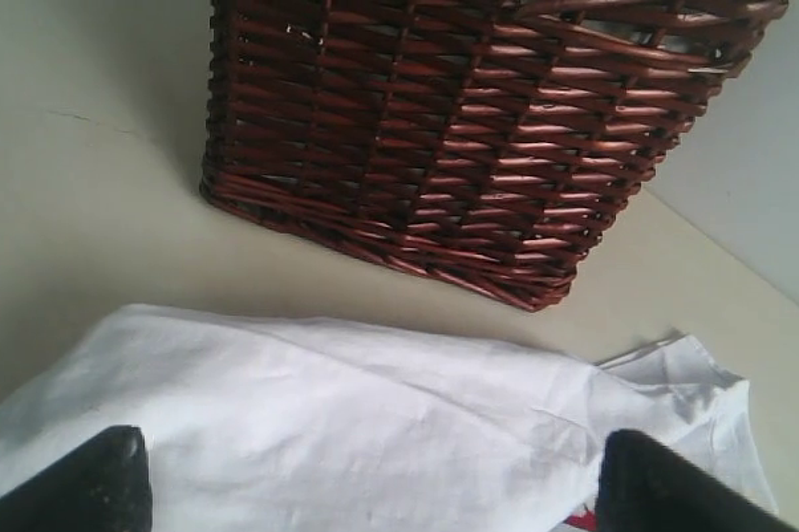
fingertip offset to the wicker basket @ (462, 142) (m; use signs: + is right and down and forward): (0.052, -0.023, 0.263)
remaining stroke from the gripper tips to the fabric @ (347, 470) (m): 0.158
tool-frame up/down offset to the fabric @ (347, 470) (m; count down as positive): 0.114
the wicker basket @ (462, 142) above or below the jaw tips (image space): above
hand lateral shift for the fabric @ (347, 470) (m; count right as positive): -0.010
